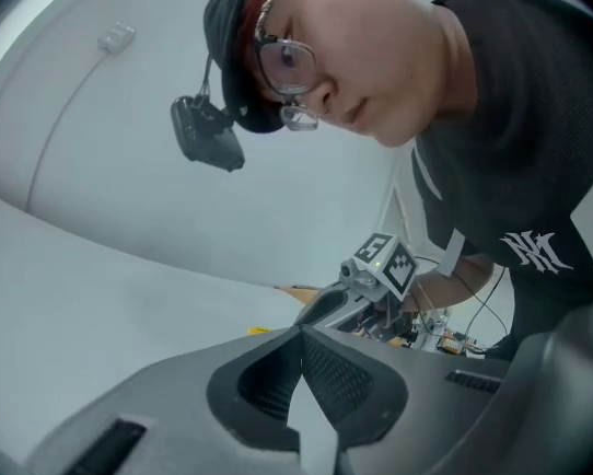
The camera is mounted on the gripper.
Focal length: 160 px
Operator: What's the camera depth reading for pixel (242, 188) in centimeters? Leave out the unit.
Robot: 55.0
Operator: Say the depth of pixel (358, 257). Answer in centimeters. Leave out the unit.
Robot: 22.8
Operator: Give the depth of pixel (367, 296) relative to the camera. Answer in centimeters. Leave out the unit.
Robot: 18.8
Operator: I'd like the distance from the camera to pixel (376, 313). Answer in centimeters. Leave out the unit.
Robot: 19.5
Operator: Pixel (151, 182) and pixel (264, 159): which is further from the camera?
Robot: pixel (264, 159)
